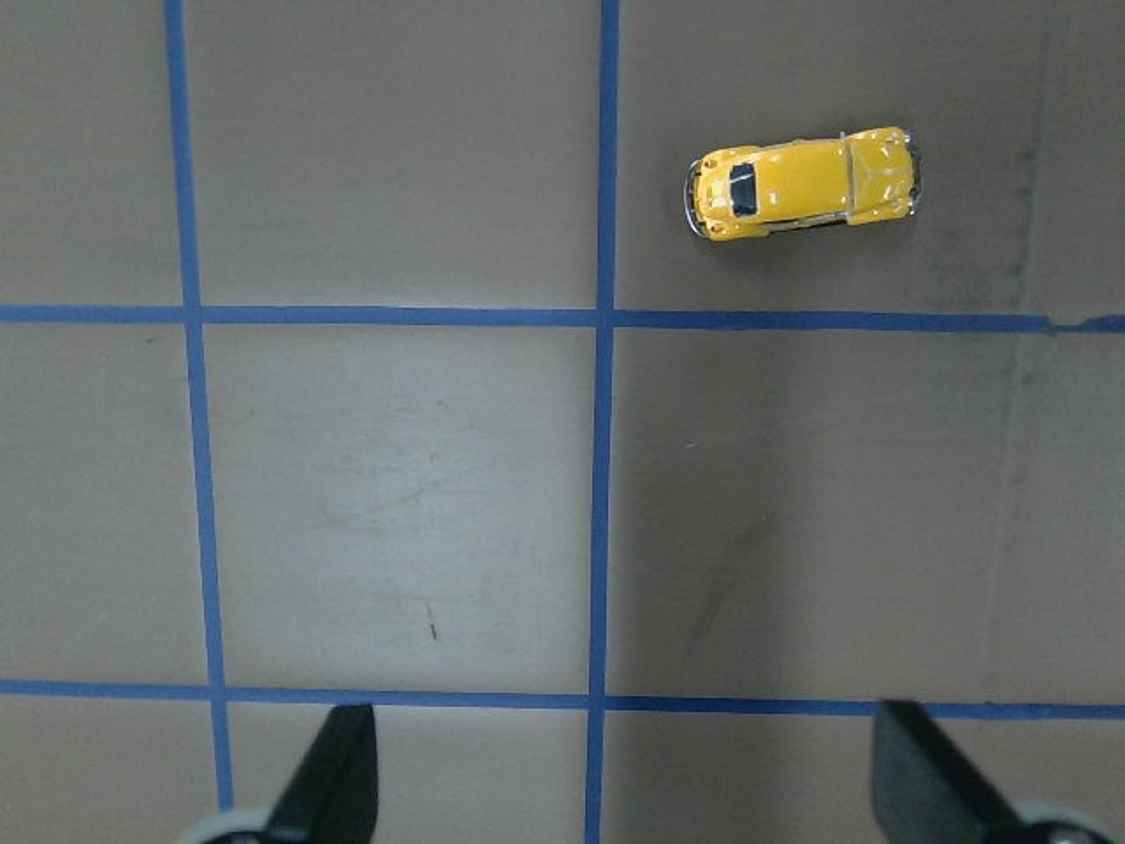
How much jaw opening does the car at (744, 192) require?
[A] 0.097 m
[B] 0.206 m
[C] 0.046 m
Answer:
[C]
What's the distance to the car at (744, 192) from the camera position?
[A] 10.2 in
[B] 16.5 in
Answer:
[B]
